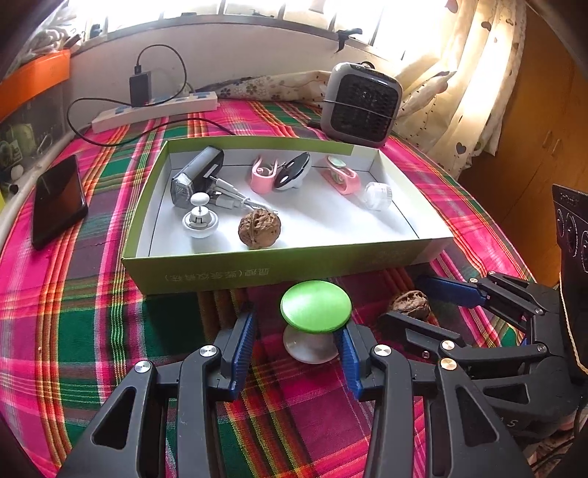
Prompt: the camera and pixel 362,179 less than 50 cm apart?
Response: yep

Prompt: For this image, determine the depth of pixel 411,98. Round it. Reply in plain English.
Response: That's 43 cm.

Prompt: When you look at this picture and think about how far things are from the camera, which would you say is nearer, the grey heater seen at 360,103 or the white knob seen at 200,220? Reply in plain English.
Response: The white knob, by the look of it.

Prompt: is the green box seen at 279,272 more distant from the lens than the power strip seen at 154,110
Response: nope

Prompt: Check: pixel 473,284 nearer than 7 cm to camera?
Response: nope

